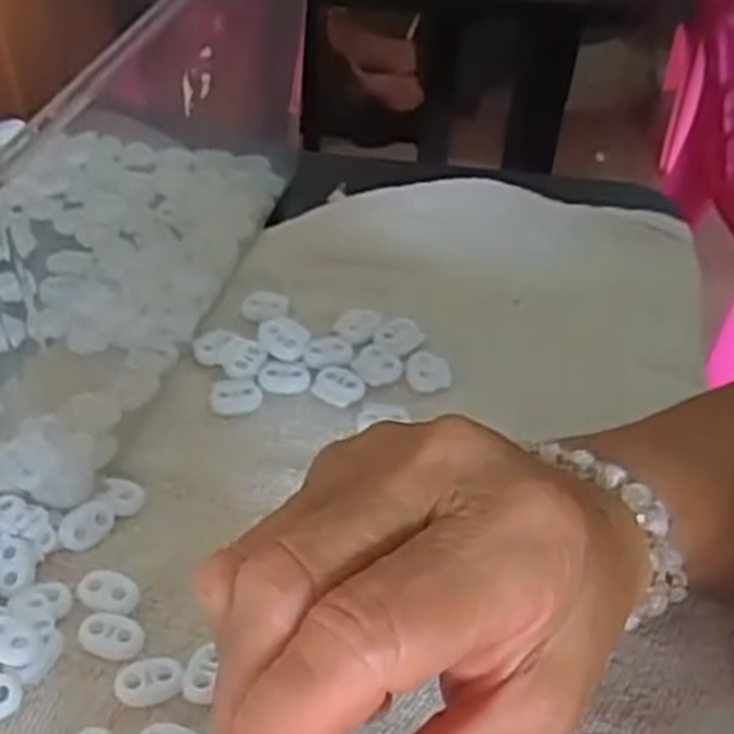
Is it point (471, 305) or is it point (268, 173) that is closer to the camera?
point (471, 305)

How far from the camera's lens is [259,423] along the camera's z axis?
385mm

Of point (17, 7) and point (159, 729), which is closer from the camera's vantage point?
point (159, 729)

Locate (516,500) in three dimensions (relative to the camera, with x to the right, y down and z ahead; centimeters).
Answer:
(2.8, 2.6, 17.4)

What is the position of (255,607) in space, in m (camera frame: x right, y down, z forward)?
(-0.021, 0.045, 0.165)

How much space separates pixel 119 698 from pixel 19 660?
0.114 feet

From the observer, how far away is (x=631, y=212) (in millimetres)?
516

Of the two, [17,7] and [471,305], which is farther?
[17,7]

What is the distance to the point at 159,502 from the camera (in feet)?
1.136

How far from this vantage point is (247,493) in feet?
1.159

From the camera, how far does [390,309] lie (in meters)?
0.449

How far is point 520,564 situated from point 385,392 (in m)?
0.233

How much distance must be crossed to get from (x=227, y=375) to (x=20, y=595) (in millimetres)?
135

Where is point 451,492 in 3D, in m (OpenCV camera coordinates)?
(0.016, 0.025, 0.177)

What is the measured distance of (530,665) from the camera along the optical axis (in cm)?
18.2

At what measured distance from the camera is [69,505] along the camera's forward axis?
1.097ft

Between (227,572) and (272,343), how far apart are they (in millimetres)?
234

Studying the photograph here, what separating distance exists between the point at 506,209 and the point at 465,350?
111 millimetres

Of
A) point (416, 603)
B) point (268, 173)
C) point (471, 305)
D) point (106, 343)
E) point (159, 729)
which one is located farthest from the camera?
point (268, 173)

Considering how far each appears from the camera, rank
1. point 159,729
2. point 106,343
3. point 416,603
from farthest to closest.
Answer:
1. point 106,343
2. point 159,729
3. point 416,603

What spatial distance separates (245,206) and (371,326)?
106 mm

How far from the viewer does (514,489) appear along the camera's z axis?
17.6cm

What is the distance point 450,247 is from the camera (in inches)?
18.77
